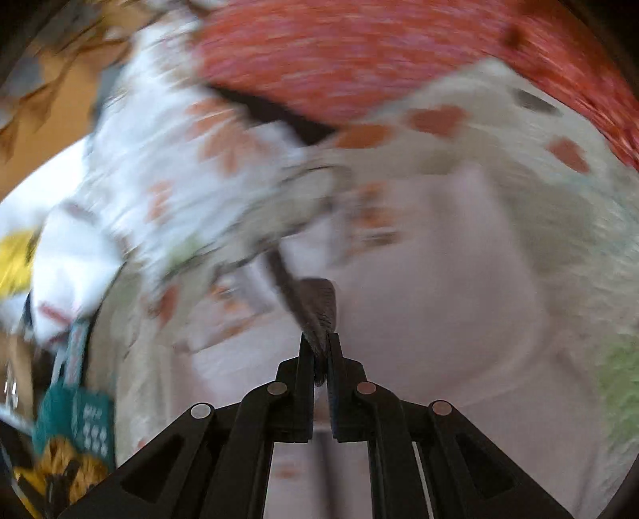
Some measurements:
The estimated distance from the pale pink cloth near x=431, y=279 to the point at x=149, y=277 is 19.7 inches.
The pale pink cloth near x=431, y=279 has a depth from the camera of 7.0 inches.
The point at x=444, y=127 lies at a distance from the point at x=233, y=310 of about 14.3 inches.
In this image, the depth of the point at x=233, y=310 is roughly 12.1 inches.
